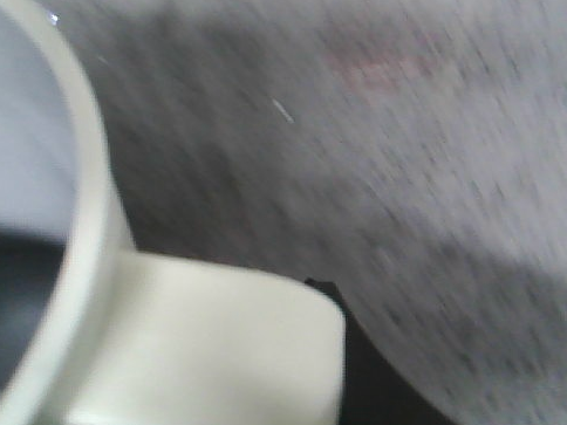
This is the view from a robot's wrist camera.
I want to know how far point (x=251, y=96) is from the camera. approx. 19.7 cm
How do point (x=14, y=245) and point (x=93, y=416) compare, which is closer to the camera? point (x=93, y=416)
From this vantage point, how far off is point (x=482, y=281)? approx. 17.1 cm
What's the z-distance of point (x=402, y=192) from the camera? approx. 18.2 cm
